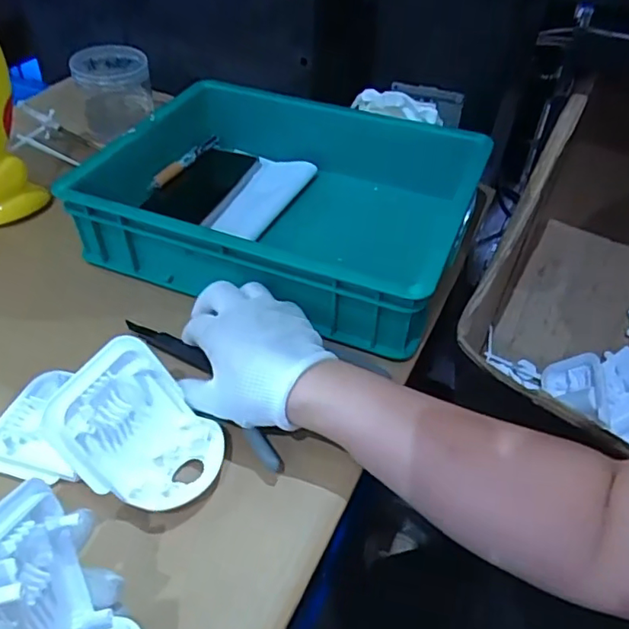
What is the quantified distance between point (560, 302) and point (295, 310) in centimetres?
49.3

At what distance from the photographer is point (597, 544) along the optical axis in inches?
13.04

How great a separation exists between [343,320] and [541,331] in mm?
424

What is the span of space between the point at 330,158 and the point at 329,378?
341 mm

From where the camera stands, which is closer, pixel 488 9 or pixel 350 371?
pixel 350 371

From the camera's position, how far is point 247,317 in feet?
1.368

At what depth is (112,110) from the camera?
2.241 ft

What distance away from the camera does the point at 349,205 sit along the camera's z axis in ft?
2.022

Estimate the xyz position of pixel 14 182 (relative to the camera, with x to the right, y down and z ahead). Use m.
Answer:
(-0.295, -0.130, 0.565)

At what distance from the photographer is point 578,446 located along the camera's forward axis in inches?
14.98

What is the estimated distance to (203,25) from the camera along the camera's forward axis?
698 mm

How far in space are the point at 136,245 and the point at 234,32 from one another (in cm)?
33.7

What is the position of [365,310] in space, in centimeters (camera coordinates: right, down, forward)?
(4.0, -0.3, 45.2)

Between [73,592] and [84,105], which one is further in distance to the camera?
[84,105]

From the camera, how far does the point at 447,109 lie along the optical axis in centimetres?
62.9

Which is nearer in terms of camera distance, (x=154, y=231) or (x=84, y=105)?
(x=154, y=231)

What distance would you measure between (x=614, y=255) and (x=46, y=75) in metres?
0.904

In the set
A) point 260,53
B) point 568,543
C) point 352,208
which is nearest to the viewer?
point 568,543

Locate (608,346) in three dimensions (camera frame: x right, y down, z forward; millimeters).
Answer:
(392, 43, 768)

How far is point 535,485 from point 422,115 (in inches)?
15.41

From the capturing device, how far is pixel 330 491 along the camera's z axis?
388mm

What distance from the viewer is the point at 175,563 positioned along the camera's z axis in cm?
35.0

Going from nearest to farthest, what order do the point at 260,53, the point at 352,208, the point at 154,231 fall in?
the point at 154,231
the point at 352,208
the point at 260,53
